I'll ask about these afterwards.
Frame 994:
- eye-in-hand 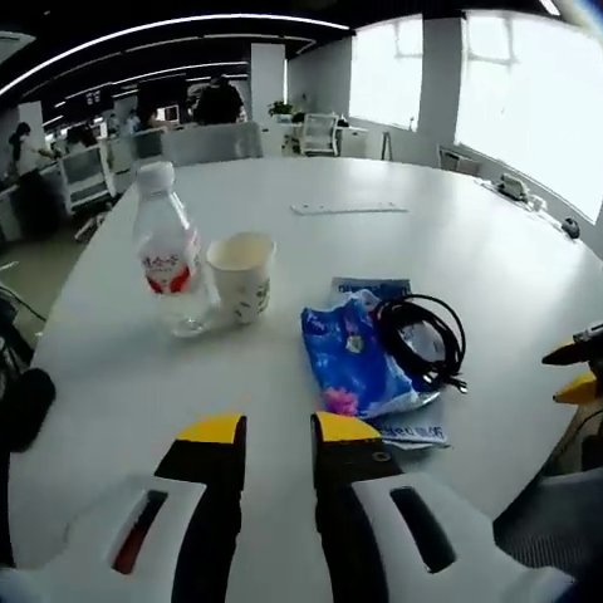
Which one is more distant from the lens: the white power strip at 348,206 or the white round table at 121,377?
the white power strip
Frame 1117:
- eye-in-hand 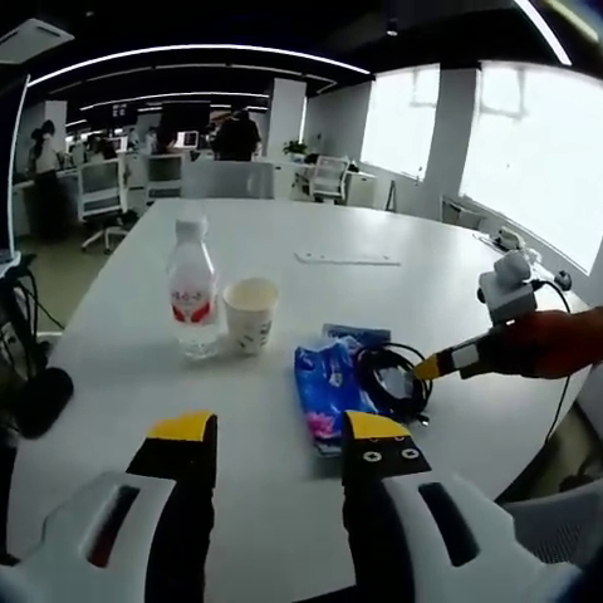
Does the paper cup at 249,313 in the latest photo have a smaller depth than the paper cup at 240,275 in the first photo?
no
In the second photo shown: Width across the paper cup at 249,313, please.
about 0.053 m
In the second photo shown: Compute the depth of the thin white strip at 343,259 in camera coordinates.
about 0.622 m
